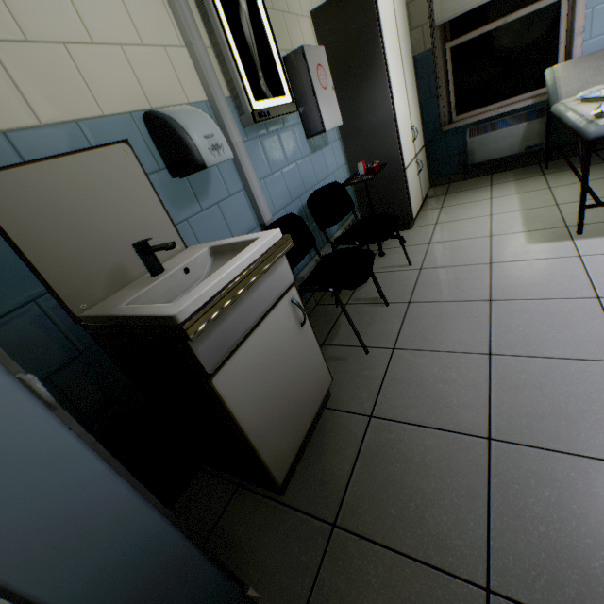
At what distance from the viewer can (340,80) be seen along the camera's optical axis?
283 centimetres

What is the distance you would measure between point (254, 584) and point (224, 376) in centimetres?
77

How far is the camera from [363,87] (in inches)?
109

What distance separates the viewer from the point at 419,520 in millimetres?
1074

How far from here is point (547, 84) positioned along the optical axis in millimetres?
3051

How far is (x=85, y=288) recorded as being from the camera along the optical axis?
3.82 ft

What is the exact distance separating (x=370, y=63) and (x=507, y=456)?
3.08 meters

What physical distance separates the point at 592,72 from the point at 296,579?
4510 millimetres

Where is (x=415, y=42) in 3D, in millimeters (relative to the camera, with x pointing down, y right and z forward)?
(-3106, 1364, 3621)

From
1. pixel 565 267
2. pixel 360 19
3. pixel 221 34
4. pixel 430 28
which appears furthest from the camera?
pixel 430 28

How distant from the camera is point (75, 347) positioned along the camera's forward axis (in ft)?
3.77

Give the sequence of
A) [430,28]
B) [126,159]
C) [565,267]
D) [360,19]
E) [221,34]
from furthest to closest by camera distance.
[430,28]
[360,19]
[565,267]
[221,34]
[126,159]

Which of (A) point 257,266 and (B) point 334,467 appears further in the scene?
(B) point 334,467

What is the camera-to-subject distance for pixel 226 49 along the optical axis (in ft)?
5.63

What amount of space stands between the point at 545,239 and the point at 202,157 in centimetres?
249

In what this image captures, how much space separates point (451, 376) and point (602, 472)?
0.61 metres

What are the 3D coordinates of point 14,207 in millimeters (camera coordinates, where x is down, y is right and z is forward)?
(-314, -952, 1000)

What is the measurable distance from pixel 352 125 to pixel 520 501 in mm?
3133

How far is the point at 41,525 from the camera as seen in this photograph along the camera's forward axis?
53cm

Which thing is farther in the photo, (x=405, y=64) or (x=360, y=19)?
(x=405, y=64)

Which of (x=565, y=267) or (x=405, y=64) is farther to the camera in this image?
(x=405, y=64)

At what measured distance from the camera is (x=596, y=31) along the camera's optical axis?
2.99 m

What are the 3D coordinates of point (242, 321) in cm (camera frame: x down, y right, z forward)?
(7, -21, 106)
